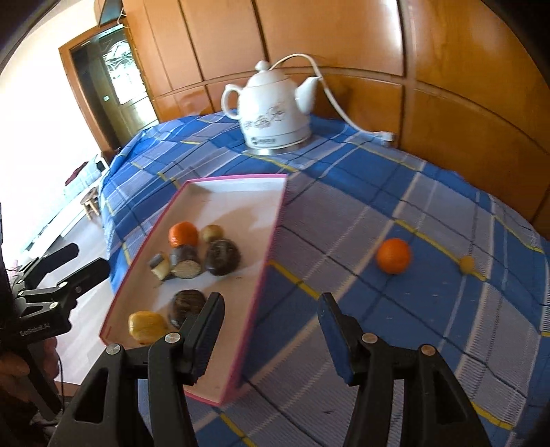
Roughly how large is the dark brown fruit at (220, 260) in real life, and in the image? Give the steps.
Actual size ≈ 4.3 cm
Opposite edges: (214, 274), (231, 240)
Size in the image = √((231 − 214)² + (274 − 240)²) = 38 px
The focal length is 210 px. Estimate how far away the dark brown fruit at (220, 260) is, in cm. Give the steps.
Distance from the camera = focal length × actual size ÷ size in the image = 210 × 4.3 ÷ 38 = 23.8 cm
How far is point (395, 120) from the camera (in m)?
0.347
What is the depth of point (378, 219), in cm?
26.1
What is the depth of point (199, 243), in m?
0.284
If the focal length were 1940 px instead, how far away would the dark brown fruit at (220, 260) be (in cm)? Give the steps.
Distance from the camera = focal length × actual size ÷ size in the image = 1940 × 4.3 ÷ 38 = 219.5 cm
